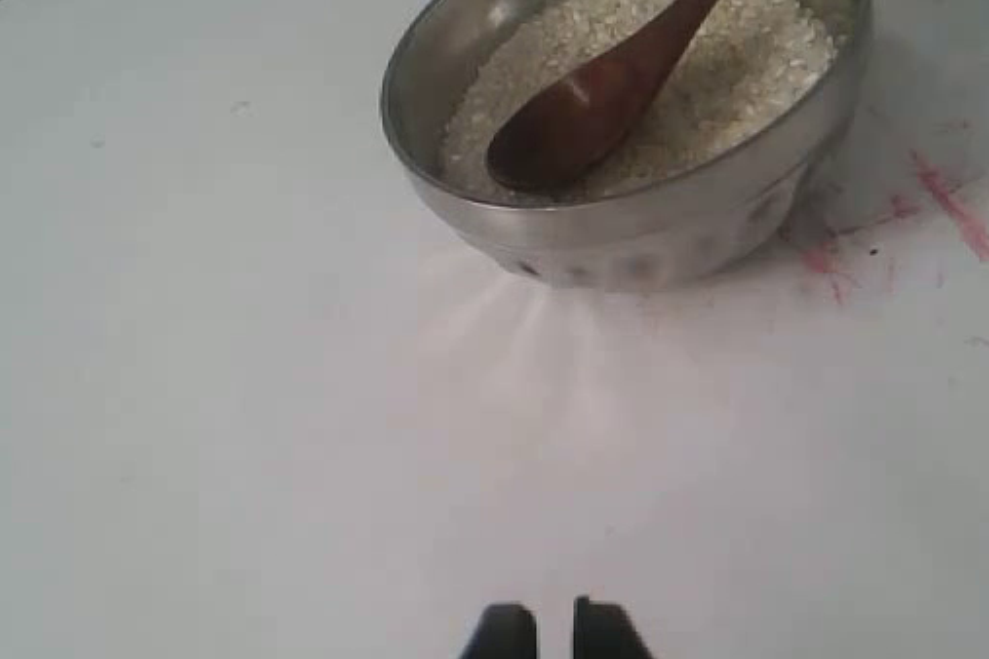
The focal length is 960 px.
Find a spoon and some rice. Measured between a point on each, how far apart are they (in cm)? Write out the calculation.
Spoon: pixel (574, 123), depth ≈ 37.8 cm
Rice: pixel (761, 49), depth ≈ 38.3 cm
Difference in the image plane ≈ 8.0 cm
Depth difference = 38.3 - 37.8 = 0.5 cm
Total distance = sqrt(difference in the image plane^2 + depth difference^2) = sqrt(8.0^2 + 0.5^2) = 8.0 cm
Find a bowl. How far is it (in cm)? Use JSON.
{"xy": [673, 231], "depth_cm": 31.2}
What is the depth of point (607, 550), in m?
0.33
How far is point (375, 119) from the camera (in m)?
0.52
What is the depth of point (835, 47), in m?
0.35
